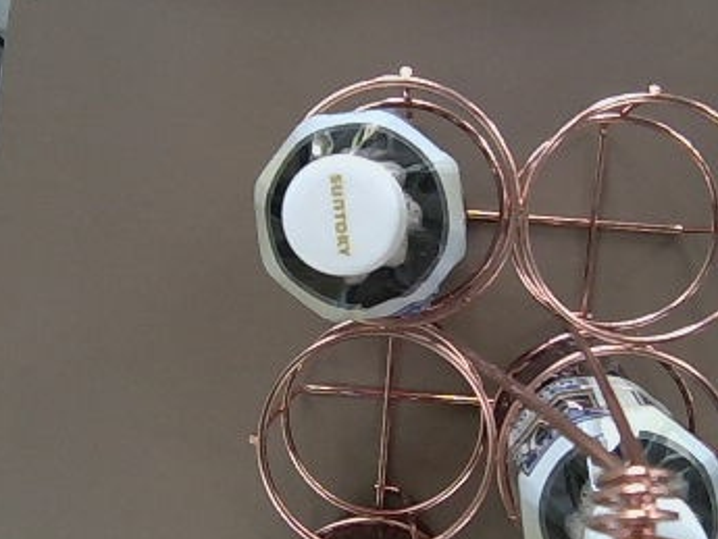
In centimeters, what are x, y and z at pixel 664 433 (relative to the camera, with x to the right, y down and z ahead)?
(8.6, 4.6, 26.7)

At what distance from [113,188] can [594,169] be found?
0.736 feet

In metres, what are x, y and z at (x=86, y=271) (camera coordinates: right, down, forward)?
(-0.129, 0.001, 0.466)

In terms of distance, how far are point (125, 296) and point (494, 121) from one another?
192mm

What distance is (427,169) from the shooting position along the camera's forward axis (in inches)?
10.55

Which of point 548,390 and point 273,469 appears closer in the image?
point 548,390

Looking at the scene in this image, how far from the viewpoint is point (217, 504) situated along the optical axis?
1.526 feet

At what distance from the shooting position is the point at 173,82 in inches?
18.15

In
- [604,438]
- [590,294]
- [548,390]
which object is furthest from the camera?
[590,294]

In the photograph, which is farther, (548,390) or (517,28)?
(517,28)

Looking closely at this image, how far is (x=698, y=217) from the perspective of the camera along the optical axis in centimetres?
44.6

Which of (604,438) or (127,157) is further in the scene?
(127,157)

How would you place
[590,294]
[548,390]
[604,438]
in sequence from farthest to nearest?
[590,294], [548,390], [604,438]

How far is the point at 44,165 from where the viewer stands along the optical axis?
46.6cm

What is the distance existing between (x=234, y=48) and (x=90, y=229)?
0.355 feet

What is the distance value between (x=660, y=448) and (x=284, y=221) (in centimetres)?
12.1

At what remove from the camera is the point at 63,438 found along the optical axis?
0.470 m

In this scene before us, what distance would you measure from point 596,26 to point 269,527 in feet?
0.920

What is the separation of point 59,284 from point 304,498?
156 mm

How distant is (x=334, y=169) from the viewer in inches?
9.59

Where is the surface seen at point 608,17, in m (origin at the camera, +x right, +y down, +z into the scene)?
(0.113, -0.114, 0.446)

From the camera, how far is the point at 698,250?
446 mm

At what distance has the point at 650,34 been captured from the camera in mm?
445
